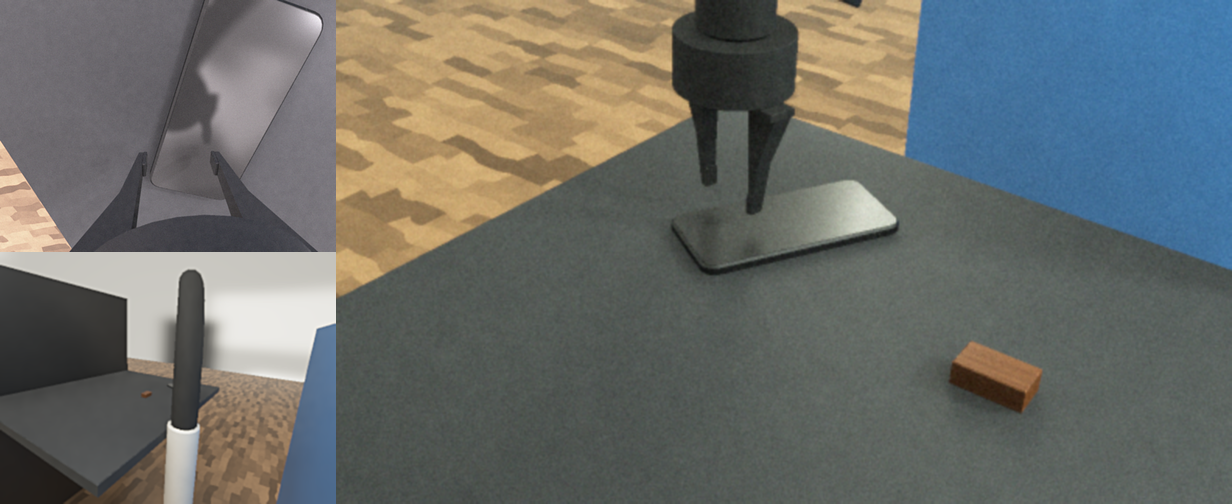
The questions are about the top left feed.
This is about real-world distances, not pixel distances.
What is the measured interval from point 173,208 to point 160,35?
147mm

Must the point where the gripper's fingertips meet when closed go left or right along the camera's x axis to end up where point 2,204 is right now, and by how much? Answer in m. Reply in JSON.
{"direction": "left", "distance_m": 0.885}

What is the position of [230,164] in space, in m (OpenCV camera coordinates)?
(0.049, 0.030, 0.166)

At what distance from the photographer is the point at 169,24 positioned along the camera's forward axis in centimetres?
12.9

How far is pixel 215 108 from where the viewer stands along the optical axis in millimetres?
145

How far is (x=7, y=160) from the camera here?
1007 millimetres

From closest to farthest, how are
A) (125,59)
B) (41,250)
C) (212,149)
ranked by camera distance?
1. (125,59)
2. (212,149)
3. (41,250)

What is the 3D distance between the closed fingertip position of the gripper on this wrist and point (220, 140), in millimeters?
34

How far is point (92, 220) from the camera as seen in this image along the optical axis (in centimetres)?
20.4

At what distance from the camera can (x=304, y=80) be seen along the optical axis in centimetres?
14.5

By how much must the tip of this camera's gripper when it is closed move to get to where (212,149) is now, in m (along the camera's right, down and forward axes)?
(0.025, -0.004, 0.012)

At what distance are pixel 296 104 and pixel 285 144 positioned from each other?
0.033 m

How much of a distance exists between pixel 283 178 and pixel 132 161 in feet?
0.424

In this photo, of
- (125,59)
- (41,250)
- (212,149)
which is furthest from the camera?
(41,250)

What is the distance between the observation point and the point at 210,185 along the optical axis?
17.5 cm

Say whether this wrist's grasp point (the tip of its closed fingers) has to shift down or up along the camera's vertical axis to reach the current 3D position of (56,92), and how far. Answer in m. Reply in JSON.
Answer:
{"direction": "up", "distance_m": 0.044}

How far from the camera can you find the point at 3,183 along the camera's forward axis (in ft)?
3.499

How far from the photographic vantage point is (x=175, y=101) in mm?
143

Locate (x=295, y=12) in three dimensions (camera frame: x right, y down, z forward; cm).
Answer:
(7.1, -6.4, 12.0)

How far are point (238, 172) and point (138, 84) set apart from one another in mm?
103

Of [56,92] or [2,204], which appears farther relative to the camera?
[2,204]

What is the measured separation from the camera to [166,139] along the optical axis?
0.510ft

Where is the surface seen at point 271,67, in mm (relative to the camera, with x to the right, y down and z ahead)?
(65, -36, 133)

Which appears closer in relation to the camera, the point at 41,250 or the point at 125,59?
the point at 125,59

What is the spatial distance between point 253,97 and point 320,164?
9.3 cm

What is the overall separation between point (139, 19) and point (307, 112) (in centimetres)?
13.3
